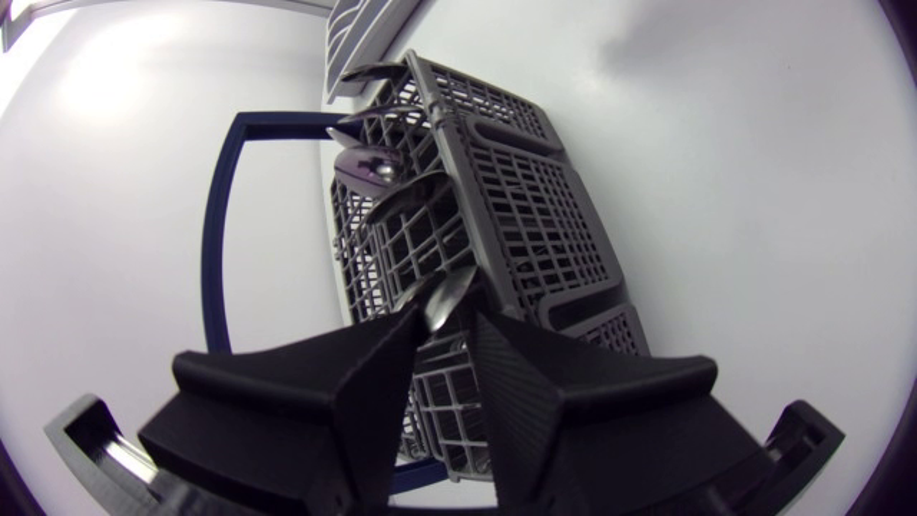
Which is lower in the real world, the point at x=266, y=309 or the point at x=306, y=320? the point at x=306, y=320
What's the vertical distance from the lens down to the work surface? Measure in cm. 20.2 cm
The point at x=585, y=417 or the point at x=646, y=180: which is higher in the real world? the point at x=585, y=417
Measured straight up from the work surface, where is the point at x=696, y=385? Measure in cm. 14.5 cm
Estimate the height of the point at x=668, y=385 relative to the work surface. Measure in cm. 15.2 cm
